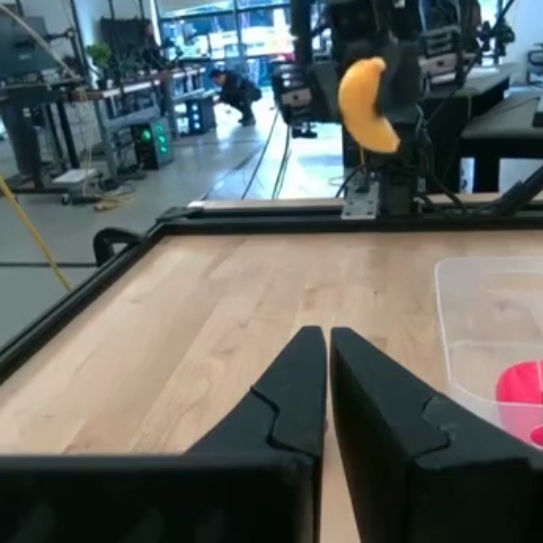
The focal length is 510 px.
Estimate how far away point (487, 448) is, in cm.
5.9
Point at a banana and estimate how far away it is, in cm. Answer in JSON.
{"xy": [368, 126], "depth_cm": 43.6}
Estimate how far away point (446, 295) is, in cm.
54.8
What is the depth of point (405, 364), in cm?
44.1
